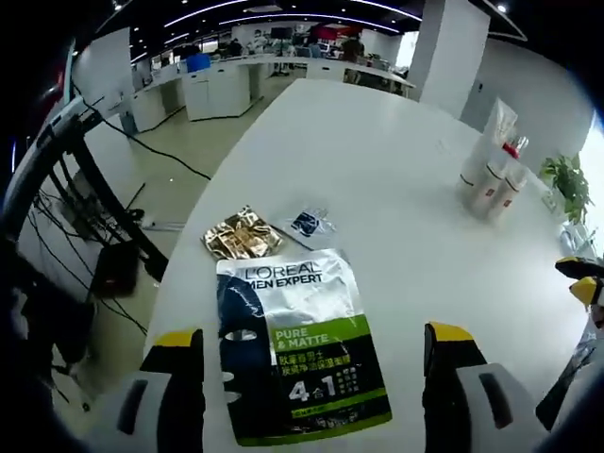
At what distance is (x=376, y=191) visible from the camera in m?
0.239

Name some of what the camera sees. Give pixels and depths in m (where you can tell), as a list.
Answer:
- gold sachet (242,234): 0.182 m
- white table (377,142): 0.327 m
- flat black-and-green face-mask sachet (297,326): 0.140 m
- potted plant (564,181)
- small blue sachet (307,224): 0.198 m

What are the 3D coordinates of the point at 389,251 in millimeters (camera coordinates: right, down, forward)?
(78, 13, 188)

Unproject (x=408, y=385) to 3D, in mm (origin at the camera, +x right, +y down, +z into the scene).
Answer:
(78, 118, 113)

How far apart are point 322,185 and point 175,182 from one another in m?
1.614

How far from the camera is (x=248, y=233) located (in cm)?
18.3

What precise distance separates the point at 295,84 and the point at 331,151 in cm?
54.3

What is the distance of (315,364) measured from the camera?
12.4 cm

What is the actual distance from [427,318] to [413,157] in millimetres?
292

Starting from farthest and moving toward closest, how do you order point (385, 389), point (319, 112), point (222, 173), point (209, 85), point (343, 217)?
point (209, 85), point (319, 112), point (222, 173), point (343, 217), point (385, 389)

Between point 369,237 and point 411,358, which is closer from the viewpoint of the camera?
point 411,358

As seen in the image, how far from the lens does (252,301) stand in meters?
0.148

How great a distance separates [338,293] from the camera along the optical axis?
0.159 metres

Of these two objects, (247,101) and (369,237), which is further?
(247,101)

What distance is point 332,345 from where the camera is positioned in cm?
13.3

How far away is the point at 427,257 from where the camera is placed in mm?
187

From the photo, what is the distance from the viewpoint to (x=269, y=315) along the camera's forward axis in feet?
0.468

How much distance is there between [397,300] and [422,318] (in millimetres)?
30
